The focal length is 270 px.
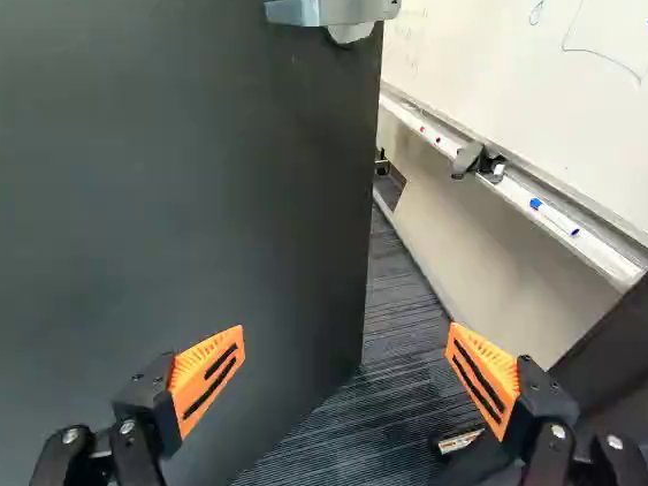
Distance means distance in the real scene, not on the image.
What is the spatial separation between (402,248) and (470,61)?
2.990ft

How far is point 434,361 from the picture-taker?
0.989 meters

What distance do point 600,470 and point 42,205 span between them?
40.3 centimetres

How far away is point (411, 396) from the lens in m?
0.896

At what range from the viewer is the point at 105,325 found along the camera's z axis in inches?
12.89

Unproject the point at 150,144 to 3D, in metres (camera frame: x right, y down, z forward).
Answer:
(-0.169, -0.095, 0.284)

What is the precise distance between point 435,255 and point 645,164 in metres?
0.869

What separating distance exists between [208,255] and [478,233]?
36.66 inches

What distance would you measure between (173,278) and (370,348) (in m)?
0.873

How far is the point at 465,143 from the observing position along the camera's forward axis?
2.687 ft

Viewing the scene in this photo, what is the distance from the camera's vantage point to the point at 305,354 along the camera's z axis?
0.670 metres

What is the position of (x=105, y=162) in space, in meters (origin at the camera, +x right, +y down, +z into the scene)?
(-0.202, -0.073, 0.269)

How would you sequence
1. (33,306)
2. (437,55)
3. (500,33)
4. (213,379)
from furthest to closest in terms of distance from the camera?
(437,55) → (500,33) → (33,306) → (213,379)

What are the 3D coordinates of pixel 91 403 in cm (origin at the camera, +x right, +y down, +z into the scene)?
(-31.0, 21.5, 35.6)

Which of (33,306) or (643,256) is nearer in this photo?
(33,306)

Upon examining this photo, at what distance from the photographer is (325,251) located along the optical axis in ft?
1.742

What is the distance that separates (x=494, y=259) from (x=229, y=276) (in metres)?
0.869

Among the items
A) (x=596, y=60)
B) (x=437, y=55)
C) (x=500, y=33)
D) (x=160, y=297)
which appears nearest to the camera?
(x=160, y=297)

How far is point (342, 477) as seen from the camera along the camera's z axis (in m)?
0.732

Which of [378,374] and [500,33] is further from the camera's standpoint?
[378,374]

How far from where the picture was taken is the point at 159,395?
0.112m

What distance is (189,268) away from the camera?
36.6 centimetres

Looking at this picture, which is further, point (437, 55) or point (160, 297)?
point (437, 55)
